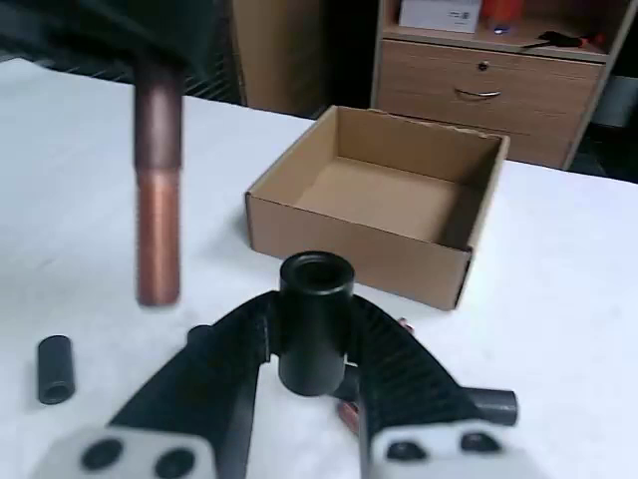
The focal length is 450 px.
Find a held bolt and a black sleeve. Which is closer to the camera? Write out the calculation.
Held bolt: at (158, 221), depth ~ 9.6 cm
Black sleeve: at (314, 319), depth ~ 12.1 cm
Comparison: 9.6 < 12.1
Closer: held bolt
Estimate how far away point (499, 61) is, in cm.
100.8
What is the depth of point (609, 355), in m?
0.264
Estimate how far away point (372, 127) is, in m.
0.401
